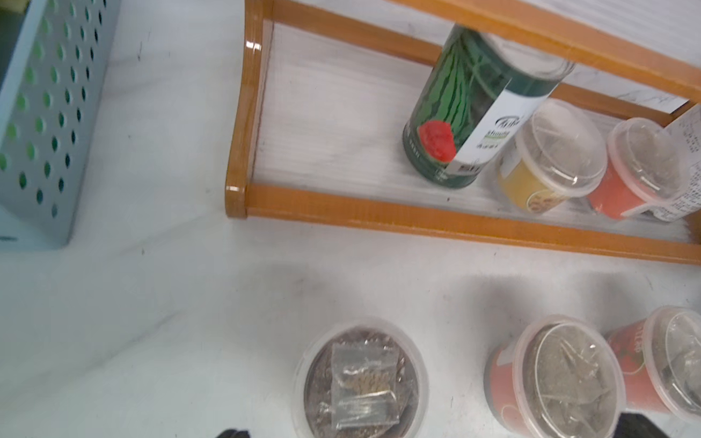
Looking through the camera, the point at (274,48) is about 12.7 inches away.
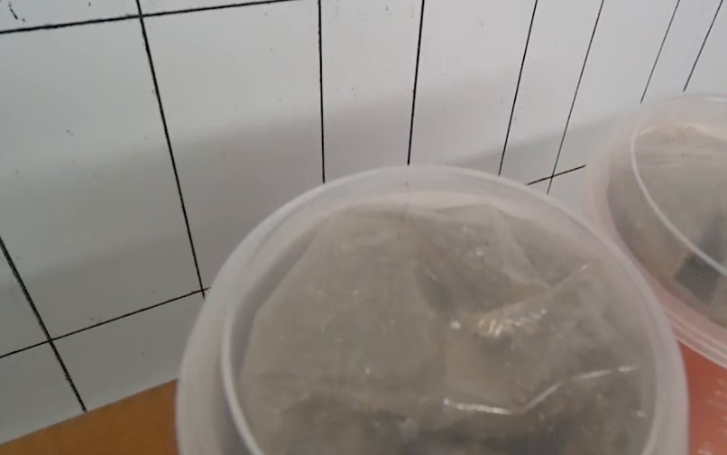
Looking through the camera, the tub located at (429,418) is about 3.4 inches away.
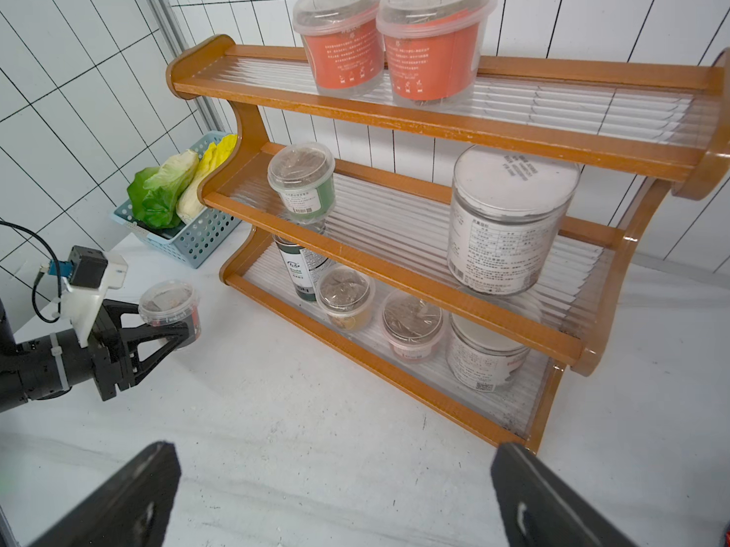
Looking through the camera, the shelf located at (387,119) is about 10.0 inches away.
